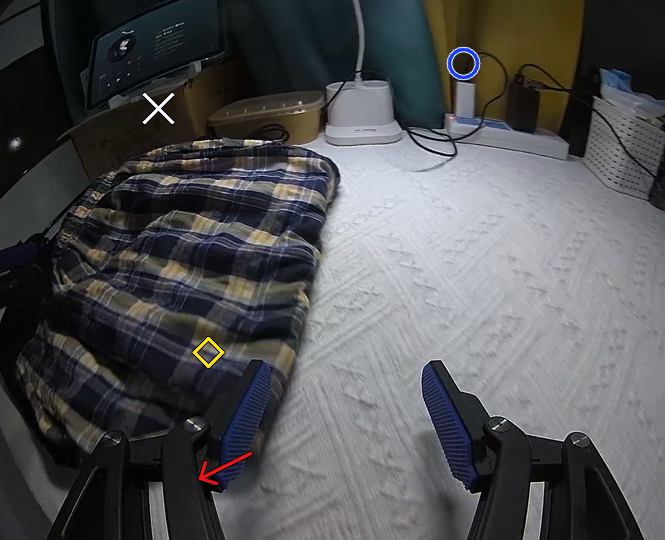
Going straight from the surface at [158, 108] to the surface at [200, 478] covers 0.43 meters.
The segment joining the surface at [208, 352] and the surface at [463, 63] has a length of 0.46 meters.
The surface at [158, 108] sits 0.31 meters from the camera.
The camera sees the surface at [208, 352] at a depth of 0.13 meters.
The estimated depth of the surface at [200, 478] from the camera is 0.05 meters.
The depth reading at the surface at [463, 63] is 0.32 meters.
